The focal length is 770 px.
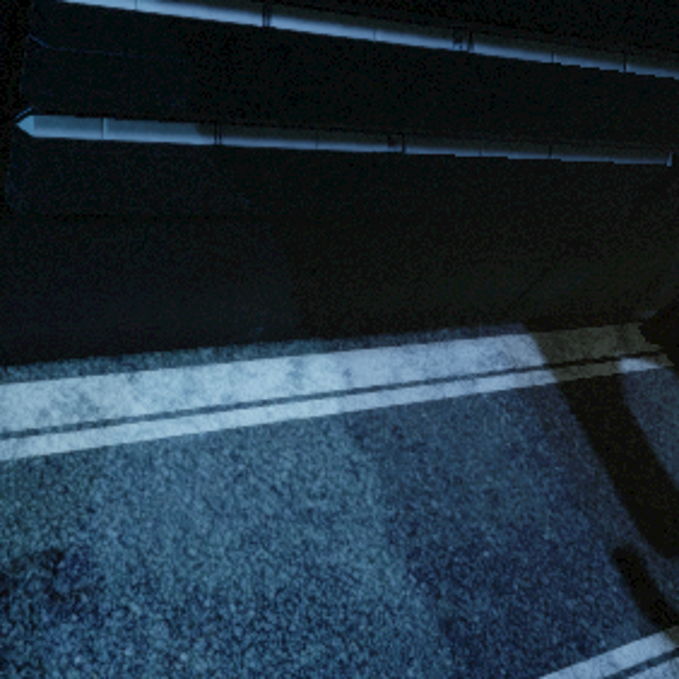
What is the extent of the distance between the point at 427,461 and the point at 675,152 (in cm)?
384

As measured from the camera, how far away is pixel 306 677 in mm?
6395

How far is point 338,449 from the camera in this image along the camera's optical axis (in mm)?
7735

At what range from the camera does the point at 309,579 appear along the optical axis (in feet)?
22.5

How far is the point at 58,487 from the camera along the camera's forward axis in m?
6.32

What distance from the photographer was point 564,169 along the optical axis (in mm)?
6710

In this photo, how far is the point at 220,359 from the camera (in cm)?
770

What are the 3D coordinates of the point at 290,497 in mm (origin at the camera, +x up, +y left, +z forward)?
(-1438, 483, 7212)

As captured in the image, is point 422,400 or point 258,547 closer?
point 258,547

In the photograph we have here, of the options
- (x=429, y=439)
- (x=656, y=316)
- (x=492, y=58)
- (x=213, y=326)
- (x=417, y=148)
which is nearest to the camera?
(x=492, y=58)

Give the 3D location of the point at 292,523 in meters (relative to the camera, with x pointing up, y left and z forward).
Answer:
(-1.65, 0.45, 7.08)

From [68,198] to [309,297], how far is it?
10.1ft

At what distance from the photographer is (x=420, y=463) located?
8069mm

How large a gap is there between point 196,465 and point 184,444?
0.23 m

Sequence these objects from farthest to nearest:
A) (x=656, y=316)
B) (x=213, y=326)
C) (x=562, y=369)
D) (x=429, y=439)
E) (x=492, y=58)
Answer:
(x=656, y=316) > (x=562, y=369) > (x=429, y=439) > (x=213, y=326) > (x=492, y=58)

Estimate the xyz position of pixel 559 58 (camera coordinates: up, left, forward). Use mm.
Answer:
(1983, -1529, 5441)

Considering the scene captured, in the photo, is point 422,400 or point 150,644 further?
point 422,400

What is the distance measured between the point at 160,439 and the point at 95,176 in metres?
2.94

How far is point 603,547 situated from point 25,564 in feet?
19.0

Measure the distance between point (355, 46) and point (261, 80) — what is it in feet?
1.99

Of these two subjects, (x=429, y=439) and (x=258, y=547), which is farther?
(x=429, y=439)

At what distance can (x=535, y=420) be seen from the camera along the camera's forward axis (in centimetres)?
912

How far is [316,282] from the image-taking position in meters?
7.30
